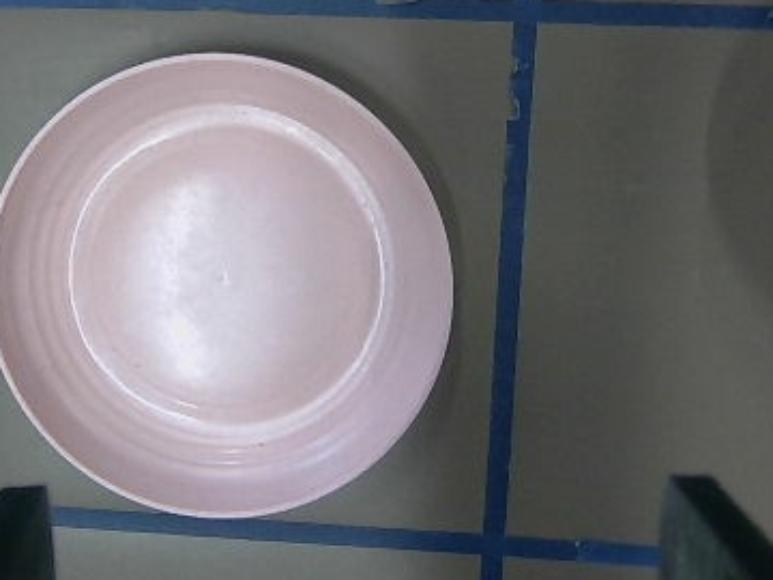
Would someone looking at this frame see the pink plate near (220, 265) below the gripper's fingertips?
no
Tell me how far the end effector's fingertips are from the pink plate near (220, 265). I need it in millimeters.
293 mm
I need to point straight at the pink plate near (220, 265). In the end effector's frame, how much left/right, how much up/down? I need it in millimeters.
38 mm to the left, 30 mm down
